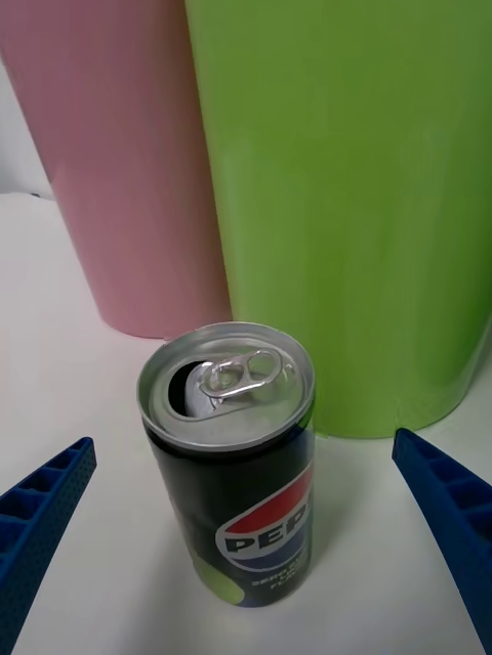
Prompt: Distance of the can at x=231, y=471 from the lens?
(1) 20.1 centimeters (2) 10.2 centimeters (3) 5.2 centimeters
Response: (2) 10.2 centimeters

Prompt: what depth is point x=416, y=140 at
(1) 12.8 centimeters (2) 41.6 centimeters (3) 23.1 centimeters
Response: (1) 12.8 centimeters

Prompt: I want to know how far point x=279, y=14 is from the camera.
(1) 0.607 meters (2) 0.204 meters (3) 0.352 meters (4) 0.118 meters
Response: (4) 0.118 meters

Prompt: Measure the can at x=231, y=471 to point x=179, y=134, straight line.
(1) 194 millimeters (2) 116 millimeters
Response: (1) 194 millimeters

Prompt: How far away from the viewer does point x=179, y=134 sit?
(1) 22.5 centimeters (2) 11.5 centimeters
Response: (1) 22.5 centimeters

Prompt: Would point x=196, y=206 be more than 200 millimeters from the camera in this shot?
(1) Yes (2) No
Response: (1) Yes

